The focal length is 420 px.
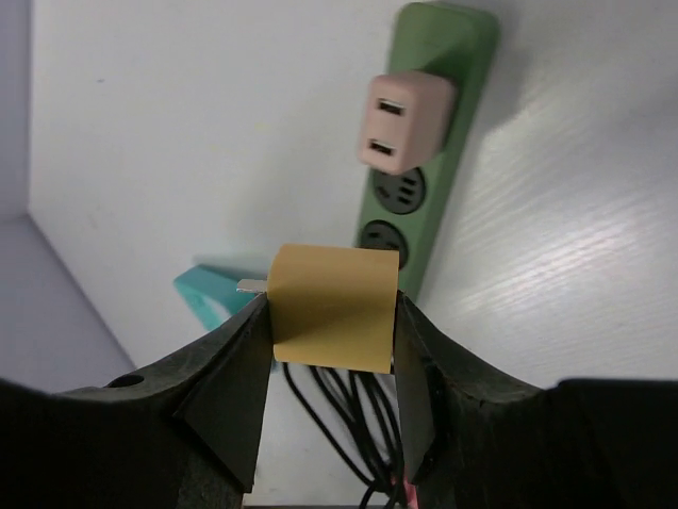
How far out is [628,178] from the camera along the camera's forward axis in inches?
7.78

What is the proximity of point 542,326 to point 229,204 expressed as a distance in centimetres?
29.2

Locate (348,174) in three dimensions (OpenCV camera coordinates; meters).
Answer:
(0.007, -0.058, 0.303)

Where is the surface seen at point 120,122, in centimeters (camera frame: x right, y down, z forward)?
(-24.4, -14.7, 46.8)

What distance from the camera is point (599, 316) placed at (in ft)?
0.765

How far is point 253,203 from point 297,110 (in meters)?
0.107

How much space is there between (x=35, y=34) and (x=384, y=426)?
0.598m

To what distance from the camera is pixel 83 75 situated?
1.561 feet

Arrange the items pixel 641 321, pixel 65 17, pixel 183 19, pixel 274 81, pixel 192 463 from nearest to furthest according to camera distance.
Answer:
1. pixel 192 463
2. pixel 641 321
3. pixel 274 81
4. pixel 183 19
5. pixel 65 17

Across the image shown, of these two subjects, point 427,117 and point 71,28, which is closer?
point 427,117

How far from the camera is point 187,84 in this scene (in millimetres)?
371

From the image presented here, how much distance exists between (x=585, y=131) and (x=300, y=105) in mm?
187

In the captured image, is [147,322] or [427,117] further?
[147,322]

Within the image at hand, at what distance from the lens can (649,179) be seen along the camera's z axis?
19.3 centimetres

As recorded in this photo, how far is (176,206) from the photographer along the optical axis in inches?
18.47

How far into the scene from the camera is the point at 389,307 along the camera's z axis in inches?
5.24

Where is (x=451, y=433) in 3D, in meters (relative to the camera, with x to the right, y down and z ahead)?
(0.017, 0.026, 0.061)

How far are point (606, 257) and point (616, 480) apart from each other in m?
0.227

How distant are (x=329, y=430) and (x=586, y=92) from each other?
1.339ft

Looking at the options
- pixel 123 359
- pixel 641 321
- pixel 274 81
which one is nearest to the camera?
pixel 641 321

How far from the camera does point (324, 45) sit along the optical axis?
0.272 metres

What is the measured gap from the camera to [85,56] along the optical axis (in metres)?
0.457

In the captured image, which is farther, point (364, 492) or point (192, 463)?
point (364, 492)
